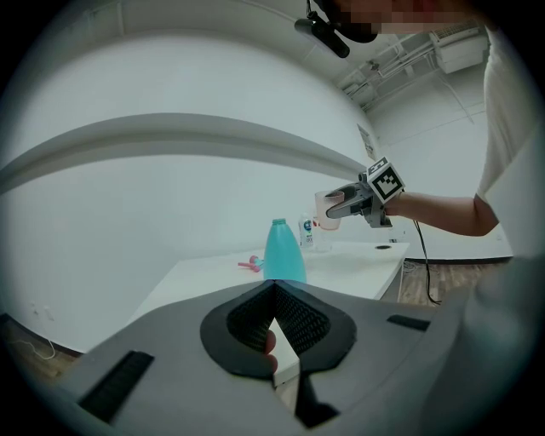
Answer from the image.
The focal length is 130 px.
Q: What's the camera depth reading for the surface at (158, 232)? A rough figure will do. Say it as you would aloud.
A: fifty-one centimetres
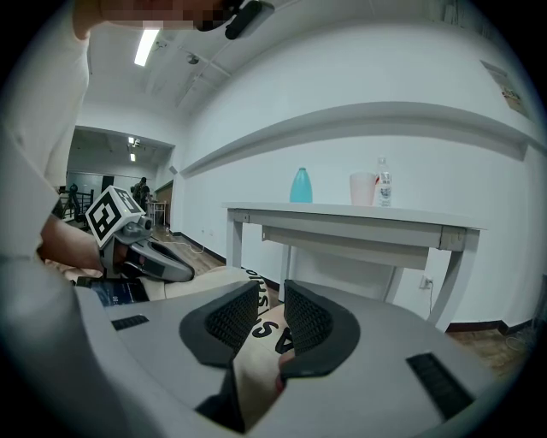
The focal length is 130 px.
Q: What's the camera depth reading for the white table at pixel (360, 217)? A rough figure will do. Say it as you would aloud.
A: twenty-six centimetres
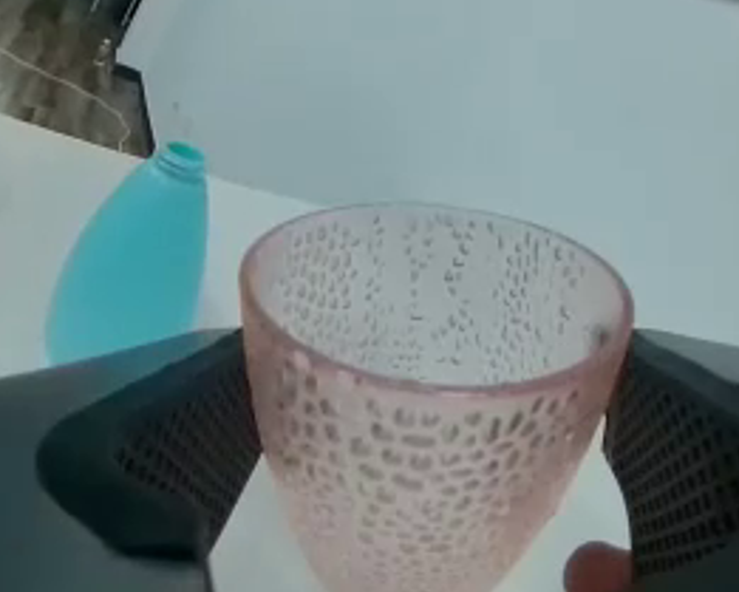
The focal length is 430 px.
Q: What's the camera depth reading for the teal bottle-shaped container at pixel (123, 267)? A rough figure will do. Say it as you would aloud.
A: twenty-one centimetres
